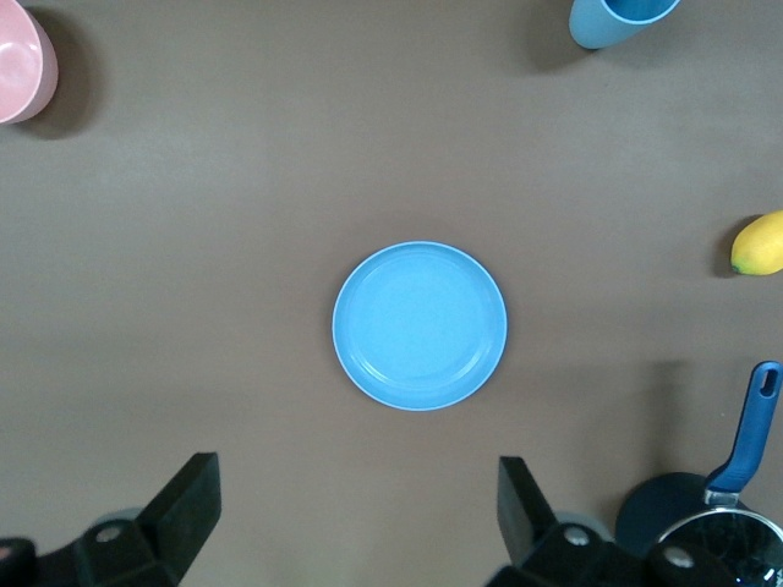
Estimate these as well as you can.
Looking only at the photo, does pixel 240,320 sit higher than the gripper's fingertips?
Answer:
yes
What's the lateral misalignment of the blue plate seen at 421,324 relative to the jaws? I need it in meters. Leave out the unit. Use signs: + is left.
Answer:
-0.046
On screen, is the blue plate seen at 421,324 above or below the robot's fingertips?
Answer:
above
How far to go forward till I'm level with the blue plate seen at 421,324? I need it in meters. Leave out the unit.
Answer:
0.393
